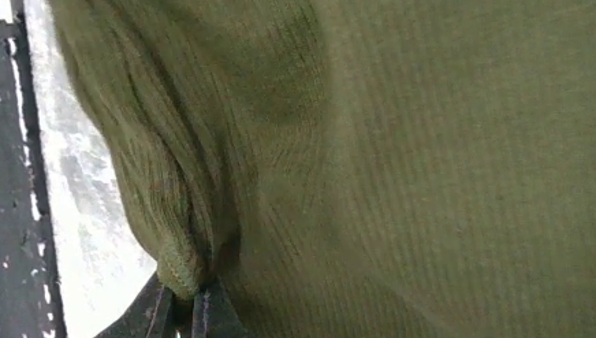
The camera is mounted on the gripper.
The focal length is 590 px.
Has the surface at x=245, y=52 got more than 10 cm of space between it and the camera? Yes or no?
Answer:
yes
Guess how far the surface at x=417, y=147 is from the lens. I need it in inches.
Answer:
5.0 in
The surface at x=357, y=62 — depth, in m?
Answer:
0.129 m
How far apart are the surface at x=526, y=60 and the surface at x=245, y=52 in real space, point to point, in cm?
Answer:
6.2 cm
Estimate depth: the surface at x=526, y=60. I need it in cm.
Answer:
11.8 cm
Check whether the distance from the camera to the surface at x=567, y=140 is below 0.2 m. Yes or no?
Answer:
yes
